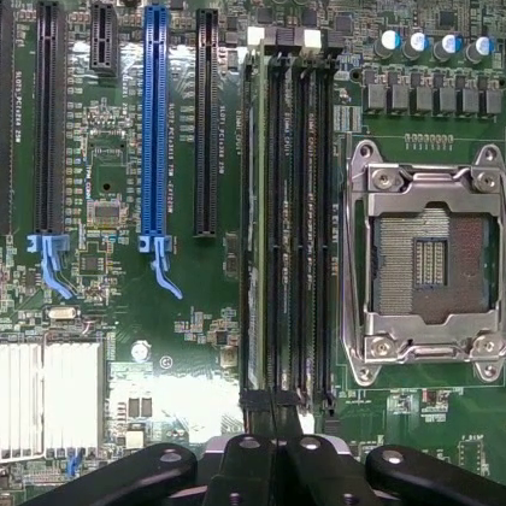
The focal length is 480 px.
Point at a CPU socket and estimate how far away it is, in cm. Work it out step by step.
Position in the image: (429, 253)
Edge pixels: (431, 165), (435, 361)
Span in the image = sqrt((435 - 431)**2 + (361 - 165)**2) = 196 px
True span ~ 8.3 cm
Depth = focal length * true span / span in the image = 480 * 8.3 / 196 = 20.3 cm
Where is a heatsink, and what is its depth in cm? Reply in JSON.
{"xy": [41, 398], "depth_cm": 18.2}
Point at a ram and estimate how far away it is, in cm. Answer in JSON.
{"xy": [259, 225], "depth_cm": 19.4}
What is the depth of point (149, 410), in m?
0.192
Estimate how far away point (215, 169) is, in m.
0.194
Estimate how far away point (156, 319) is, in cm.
19.3
